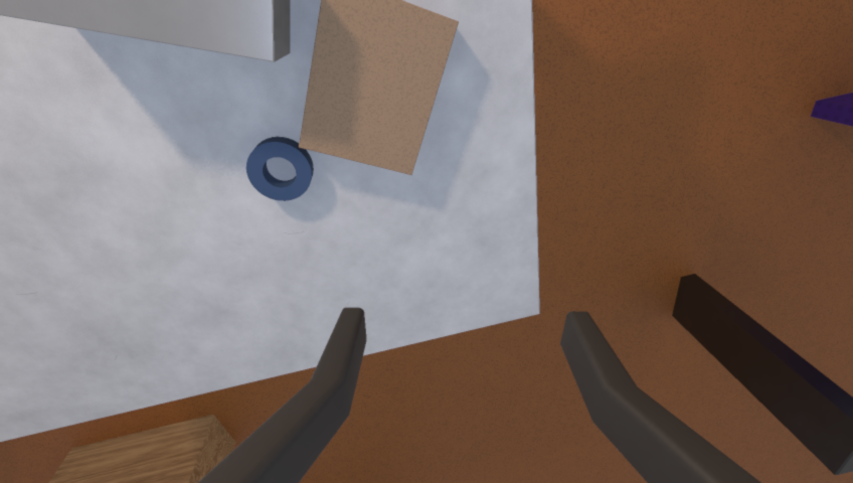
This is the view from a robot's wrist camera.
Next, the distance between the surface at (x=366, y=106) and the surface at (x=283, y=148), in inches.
3.7 inches
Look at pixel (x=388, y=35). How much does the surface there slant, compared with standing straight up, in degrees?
90°
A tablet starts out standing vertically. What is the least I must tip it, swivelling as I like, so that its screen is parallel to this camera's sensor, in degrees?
58°
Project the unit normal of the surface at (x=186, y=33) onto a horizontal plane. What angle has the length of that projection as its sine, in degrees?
0°
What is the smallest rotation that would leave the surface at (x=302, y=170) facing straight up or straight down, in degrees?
0°
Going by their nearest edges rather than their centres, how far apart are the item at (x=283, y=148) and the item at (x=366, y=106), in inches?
0.3 inches
